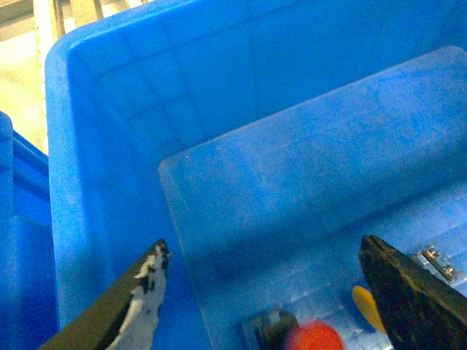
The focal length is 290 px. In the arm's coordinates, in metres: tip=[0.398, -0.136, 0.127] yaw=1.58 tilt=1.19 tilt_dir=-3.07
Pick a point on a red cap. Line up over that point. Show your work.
Red cap: pixel (326, 335)
Going straight down, the gripper lands at: (284, 327)
Gap right in the image ≈ 0.025 m
Gap up in the image ≈ -0.011 m
Image right, in the arm's axes = (cos(yaw), sin(yaw)) = (cos(1.58), sin(1.58)) = (-0.009, 1.000)
Image up, in the arm's axes = (-sin(yaw), cos(yaw)) = (-1.000, -0.009)
Move = gap right × image right + gap up × image up = 0.025 × (-0.009, 1.000) + (-0.011) × (-1.000, -0.009) = (0.011, 0.025) m
New position = tip + move = (0.398, -0.136) + (0.011, 0.025) = (0.409, -0.111) m
Distance to move = √(0.011² + 0.025²) = 0.027 m
Already lined up (within 0.02 m)? 0.027 ≥ 0.02, so no
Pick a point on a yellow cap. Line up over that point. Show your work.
Yellow cap: pixel (363, 299)
Going straight down, the gripper lands at: (284, 327)
Gap right in the image ≈ 0.062 m
Gap up in the image ≈ 0.020 m
Image right, in the arm's axes = (cos(yaw), sin(yaw)) = (cos(1.58), sin(1.58)) = (-0.009, 1.000)
Image up, in the arm's axes = (-sin(yaw), cos(yaw)) = (-1.000, -0.009)
Move = gap right × image right + gap up × image up = 0.062 × (-0.009, 1.000) + 0.020 × (-1.000, -0.009) = (-0.021, 0.062) m
New position = tip + move = (0.398, -0.136) + (-0.021, 0.062) = (0.377, -0.074) m
Distance to move = √((-0.021)² + 0.062²) = 0.065 m
Already lined up (within 0.02 m)? 0.065 ≥ 0.02, so no
